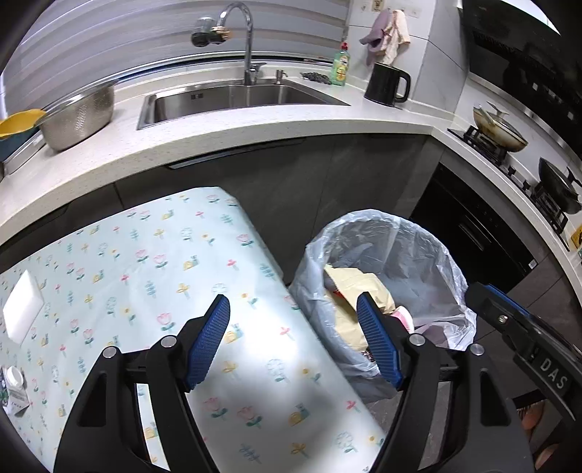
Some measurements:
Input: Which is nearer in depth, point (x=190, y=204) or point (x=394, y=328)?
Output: That would be point (x=394, y=328).
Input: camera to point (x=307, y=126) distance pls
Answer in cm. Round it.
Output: 43cm from the camera.
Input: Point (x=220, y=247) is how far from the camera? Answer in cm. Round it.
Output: Roughly 26cm.
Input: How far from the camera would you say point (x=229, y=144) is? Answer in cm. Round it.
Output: 37cm.
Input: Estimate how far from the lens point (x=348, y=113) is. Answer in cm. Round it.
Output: It's 50cm away.
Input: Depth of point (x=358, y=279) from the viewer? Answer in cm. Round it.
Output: Depth: 34cm.
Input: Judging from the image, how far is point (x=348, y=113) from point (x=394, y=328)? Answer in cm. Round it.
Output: They're about 56cm apart.
